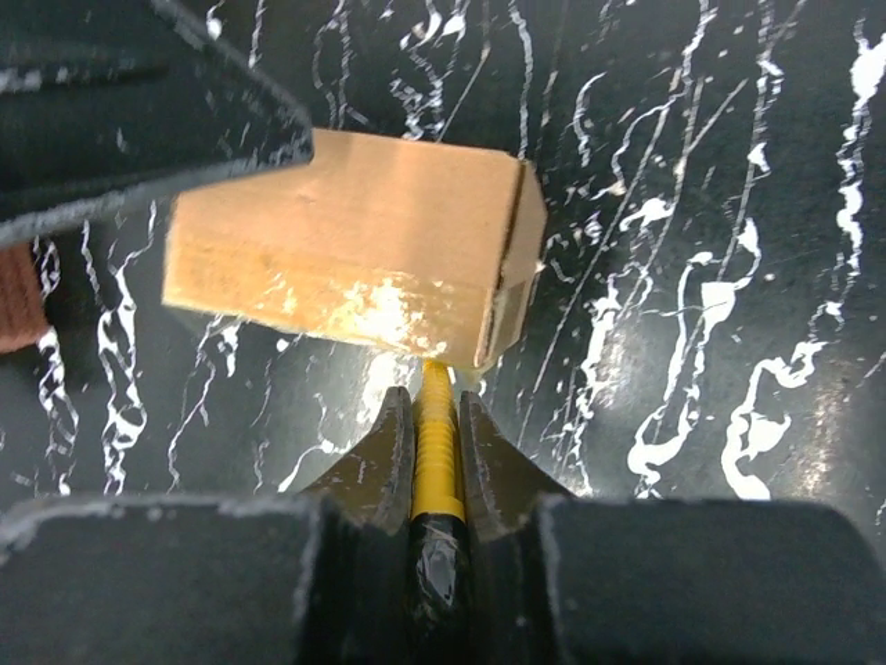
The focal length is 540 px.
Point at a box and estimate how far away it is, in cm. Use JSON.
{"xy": [392, 243], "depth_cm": 15.8}
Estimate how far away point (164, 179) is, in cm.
10.9
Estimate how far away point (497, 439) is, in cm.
10.8
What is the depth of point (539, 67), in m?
0.243
